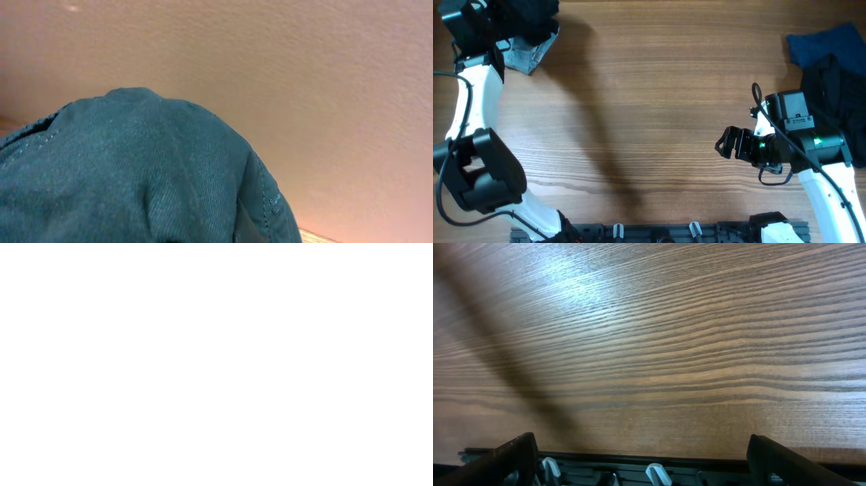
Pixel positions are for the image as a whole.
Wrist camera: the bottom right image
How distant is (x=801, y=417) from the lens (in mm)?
240

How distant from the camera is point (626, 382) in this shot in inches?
11.90

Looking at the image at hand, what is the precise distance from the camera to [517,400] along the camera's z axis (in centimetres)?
39.2

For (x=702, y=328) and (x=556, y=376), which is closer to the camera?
(x=702, y=328)

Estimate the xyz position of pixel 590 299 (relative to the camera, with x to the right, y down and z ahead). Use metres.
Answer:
(-0.072, -0.083, 0.280)

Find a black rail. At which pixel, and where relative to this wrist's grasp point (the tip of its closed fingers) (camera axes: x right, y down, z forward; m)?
(635, 469), offset (-0.017, 0.123, 0.232)

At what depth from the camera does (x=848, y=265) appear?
18.8cm

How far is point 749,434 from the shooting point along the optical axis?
267mm

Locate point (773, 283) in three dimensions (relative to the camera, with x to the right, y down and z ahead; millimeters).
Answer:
(121, -78, 210)

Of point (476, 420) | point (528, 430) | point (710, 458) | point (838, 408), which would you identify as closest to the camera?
point (838, 408)

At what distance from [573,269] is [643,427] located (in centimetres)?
23.2

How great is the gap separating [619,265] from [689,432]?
0.228 meters

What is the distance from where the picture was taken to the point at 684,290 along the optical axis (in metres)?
0.239

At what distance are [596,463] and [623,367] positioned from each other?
0.172m

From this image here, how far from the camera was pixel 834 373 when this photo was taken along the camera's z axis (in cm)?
21.7

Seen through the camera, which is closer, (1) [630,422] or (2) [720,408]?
(2) [720,408]

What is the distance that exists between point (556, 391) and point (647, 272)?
0.233 m

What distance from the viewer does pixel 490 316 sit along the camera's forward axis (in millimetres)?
349
